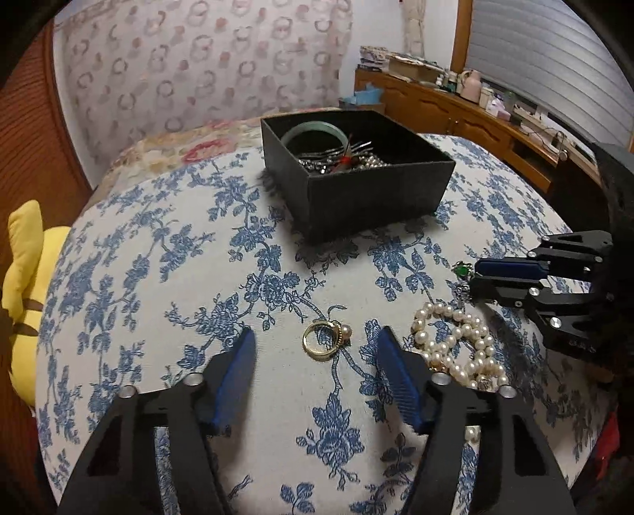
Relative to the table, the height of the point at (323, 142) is 1 inch.
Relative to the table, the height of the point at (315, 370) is 0 inches.
